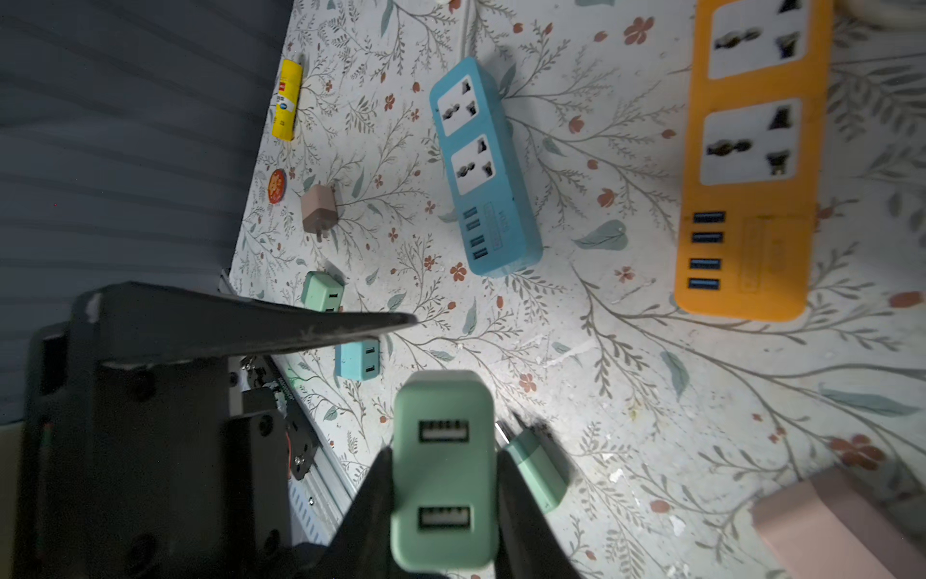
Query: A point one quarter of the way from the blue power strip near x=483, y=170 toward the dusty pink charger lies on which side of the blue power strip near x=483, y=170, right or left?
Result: left
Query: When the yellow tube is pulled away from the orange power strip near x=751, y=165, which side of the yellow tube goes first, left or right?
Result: left
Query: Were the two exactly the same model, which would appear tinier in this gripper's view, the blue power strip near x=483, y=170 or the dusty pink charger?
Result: the dusty pink charger
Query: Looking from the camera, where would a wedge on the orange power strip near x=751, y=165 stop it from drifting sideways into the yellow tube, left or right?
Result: left
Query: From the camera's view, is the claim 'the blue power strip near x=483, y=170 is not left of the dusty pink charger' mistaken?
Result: no
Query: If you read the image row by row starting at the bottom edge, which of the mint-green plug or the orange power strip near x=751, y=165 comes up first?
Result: the mint-green plug
